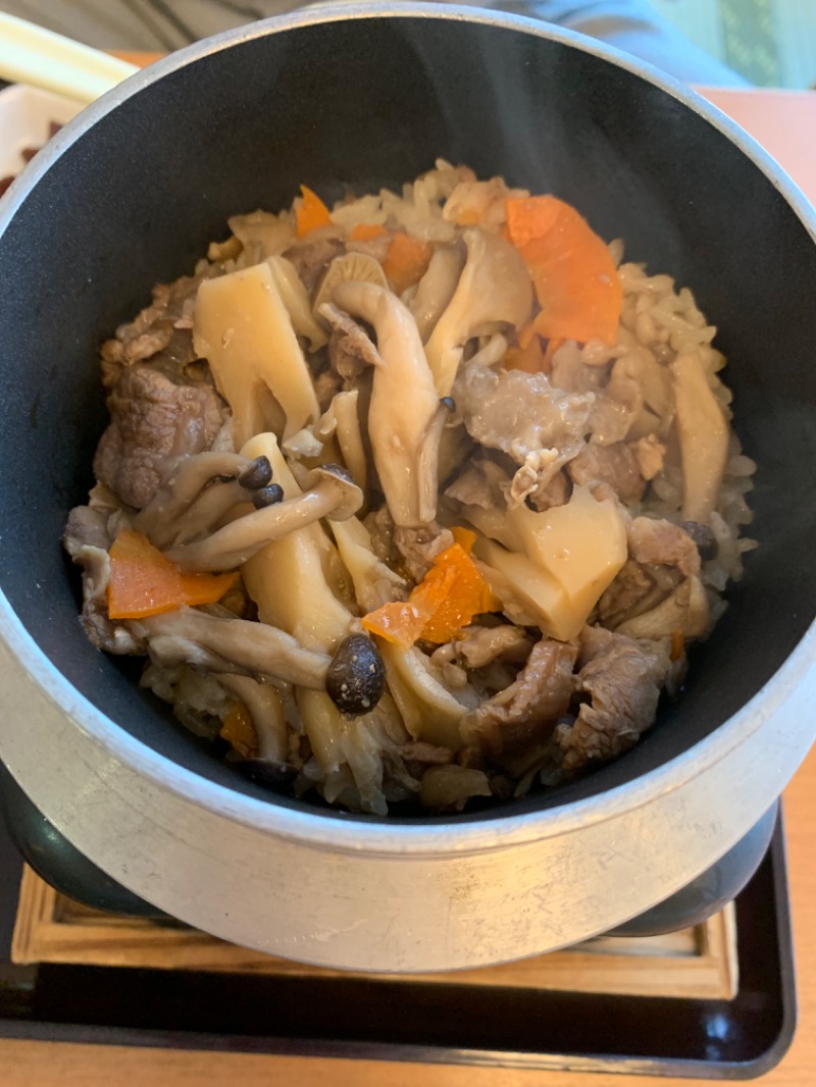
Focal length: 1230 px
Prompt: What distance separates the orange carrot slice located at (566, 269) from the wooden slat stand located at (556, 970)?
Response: 13.6 centimeters

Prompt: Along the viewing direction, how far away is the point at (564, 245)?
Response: 24.8 centimeters

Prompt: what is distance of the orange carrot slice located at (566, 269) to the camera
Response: 24.6 centimeters

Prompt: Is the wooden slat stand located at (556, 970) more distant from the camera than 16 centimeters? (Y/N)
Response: Y

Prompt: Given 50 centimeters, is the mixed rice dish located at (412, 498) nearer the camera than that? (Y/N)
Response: Y

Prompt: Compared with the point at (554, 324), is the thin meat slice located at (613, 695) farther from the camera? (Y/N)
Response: N

